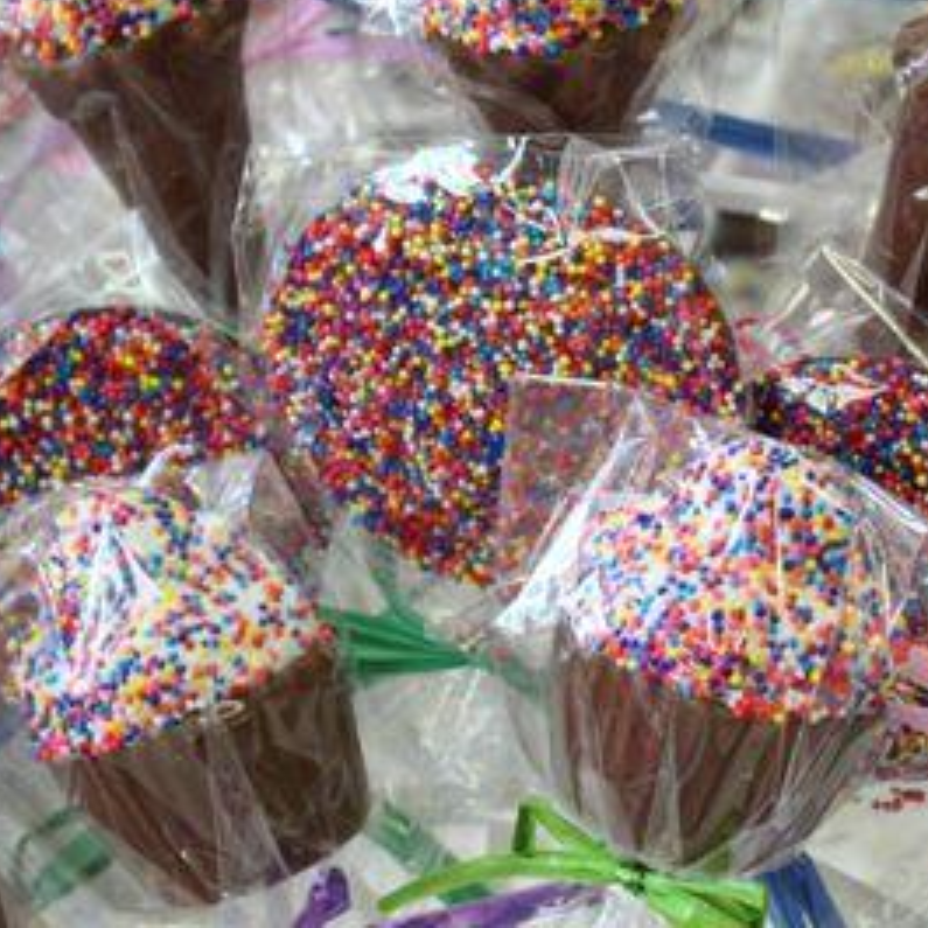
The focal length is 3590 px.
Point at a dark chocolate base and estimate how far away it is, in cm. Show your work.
Pixel: (695, 768)
Edges: (555, 740), (835, 800)
Size in pixels = sqrt((835 - 555)**2 + (800 - 740)**2) = 286 px
Actual size ~ 4.2 cm
Distance from the camera = focal length * actual size / size in pixels = 3590 * 4.2 / 286 = 52.7 cm
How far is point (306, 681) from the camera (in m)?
0.544
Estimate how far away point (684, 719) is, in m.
0.518
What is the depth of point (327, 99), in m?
0.667
